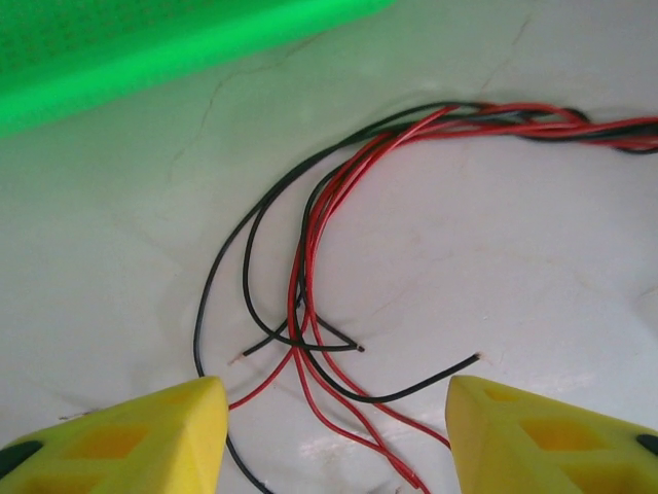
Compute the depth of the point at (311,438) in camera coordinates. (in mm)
250 millimetres

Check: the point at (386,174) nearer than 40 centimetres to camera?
yes

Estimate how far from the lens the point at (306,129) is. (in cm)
24.4 centimetres

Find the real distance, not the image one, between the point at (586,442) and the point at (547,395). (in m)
0.217 metres

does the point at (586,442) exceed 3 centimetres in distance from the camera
yes

